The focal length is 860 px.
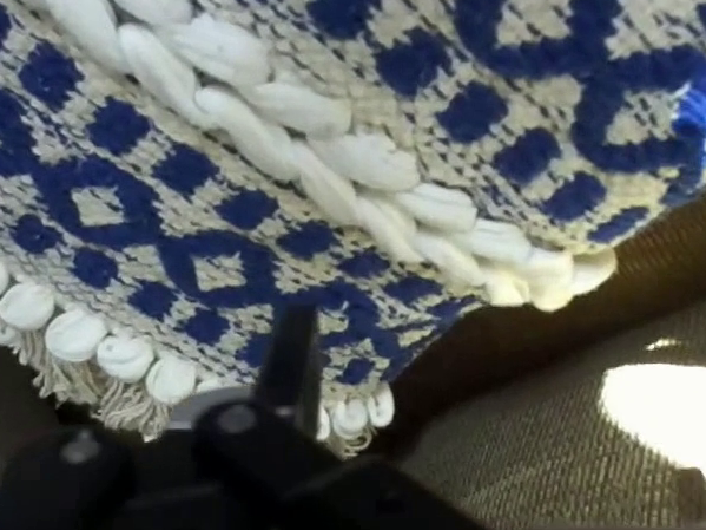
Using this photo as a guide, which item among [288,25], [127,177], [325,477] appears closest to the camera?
[325,477]

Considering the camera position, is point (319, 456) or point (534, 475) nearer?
point (319, 456)

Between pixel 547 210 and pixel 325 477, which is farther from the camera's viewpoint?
pixel 547 210

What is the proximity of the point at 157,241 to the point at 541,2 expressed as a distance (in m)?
0.148

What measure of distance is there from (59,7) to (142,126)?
4.0 centimetres

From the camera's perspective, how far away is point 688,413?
31.6 cm

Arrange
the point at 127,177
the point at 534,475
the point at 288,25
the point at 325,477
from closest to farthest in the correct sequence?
the point at 325,477, the point at 288,25, the point at 127,177, the point at 534,475

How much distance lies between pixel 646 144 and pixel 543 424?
0.581ft

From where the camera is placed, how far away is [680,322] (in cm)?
35.0

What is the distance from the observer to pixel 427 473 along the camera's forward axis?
1.295 feet

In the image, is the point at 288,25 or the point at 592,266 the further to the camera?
the point at 592,266

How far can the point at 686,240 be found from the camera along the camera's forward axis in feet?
1.105

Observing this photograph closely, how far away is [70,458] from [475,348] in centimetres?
31.8

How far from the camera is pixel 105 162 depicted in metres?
0.261

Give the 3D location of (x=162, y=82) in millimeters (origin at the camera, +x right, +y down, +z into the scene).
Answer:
(-50, -48, 229)

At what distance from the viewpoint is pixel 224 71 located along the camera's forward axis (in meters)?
0.226

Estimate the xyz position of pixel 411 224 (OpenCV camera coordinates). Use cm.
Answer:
(1.8, -1.2, 25.7)

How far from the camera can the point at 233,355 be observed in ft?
1.063

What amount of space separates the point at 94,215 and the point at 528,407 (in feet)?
0.677

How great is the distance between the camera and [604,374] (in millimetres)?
361

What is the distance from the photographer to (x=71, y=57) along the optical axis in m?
0.235

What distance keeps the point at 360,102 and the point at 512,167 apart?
45mm

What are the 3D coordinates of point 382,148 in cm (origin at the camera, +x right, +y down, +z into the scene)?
(0.8, -3.3, 24.0)
